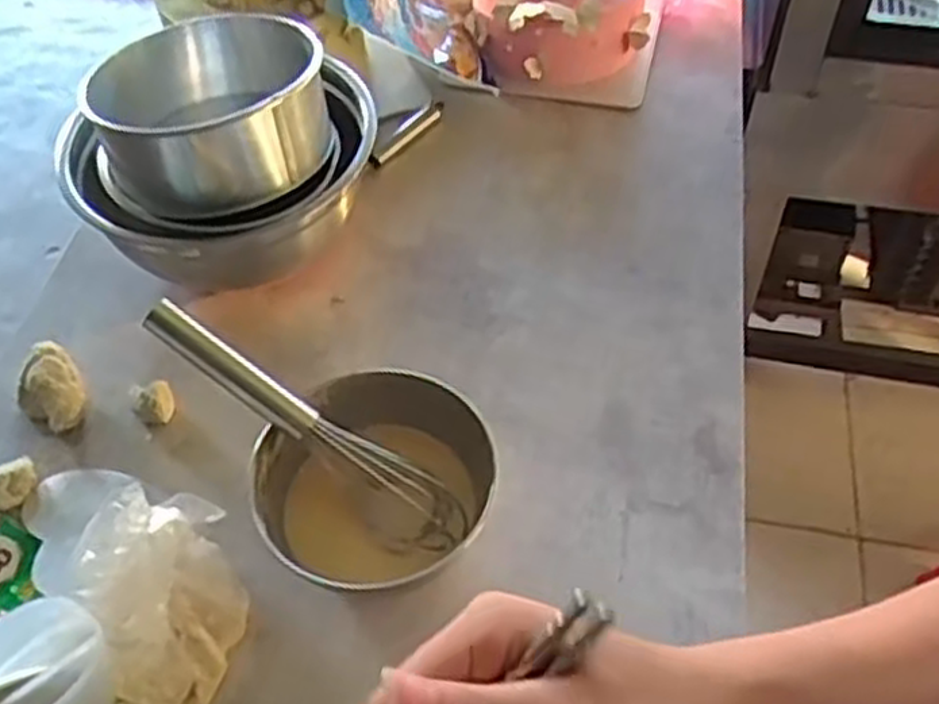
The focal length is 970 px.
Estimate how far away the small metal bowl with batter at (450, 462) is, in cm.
66.9
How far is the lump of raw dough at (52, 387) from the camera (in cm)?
74.7
